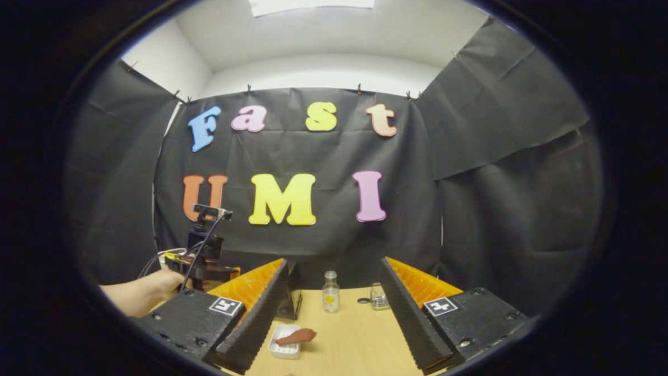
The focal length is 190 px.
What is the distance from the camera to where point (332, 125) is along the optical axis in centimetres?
105.0

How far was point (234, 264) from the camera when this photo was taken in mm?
772

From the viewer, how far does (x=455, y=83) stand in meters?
0.664

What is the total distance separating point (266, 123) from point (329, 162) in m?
0.500

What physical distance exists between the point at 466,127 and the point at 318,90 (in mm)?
997

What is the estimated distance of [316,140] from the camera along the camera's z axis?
3.341 feet

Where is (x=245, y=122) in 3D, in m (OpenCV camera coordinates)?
(-0.565, -0.480, 0.993)

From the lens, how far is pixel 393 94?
1.132 m

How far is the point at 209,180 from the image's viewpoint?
0.873 m

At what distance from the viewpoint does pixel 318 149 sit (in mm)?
1008

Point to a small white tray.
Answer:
(283, 350)

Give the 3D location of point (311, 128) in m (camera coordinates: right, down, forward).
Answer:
(-0.134, -0.412, 1.039)

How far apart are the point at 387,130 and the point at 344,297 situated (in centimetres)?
106.5

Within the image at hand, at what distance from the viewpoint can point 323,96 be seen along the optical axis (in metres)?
1.107

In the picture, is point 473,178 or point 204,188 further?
point 204,188

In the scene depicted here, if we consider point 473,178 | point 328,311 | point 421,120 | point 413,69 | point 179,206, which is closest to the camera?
point 328,311

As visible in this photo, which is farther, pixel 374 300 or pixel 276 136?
pixel 276 136

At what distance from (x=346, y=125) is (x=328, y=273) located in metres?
0.926
